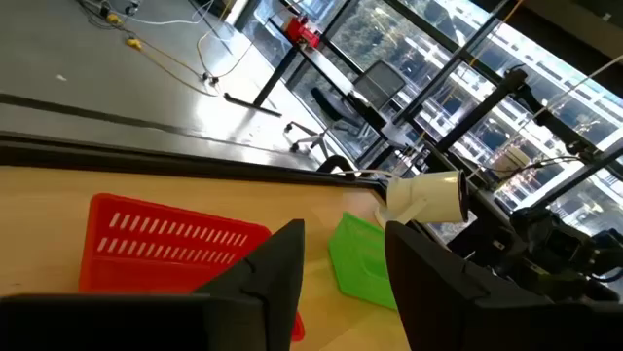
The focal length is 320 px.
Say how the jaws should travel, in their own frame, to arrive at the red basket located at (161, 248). 14.0 centimetres to the left, 9.0 centimetres down, 13.2 centimetres forward
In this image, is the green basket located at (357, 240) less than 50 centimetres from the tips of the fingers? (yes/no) yes
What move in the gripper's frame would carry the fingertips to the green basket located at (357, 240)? 5.3 centimetres to the right, 18.9 centimetres down, 31.0 centimetres forward
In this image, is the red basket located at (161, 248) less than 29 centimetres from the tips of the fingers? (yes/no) yes
